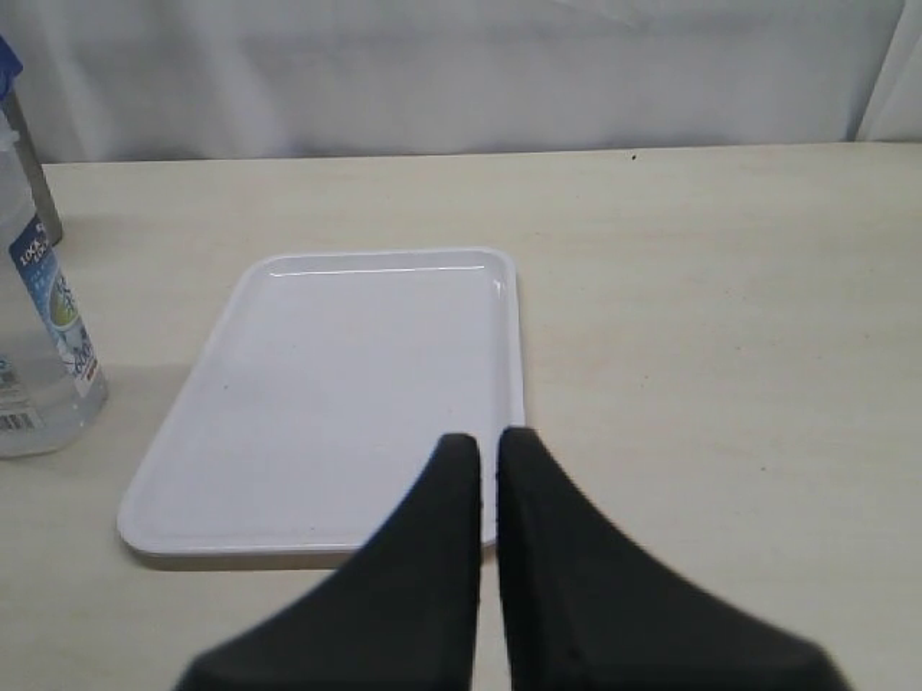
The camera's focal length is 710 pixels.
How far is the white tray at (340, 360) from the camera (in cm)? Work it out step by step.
Real size ≈ 19.5 cm
Edges: (172, 409), (521, 396)
Size in the image = √((521 − 172)² + (409 − 396)²) = 349 px
Distance = focal length × real size ÷ size in the image = 710 × 19.5 ÷ 349 = 39.7 cm
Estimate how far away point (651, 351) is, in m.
0.431
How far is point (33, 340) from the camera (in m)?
0.353
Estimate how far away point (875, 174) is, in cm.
62.2
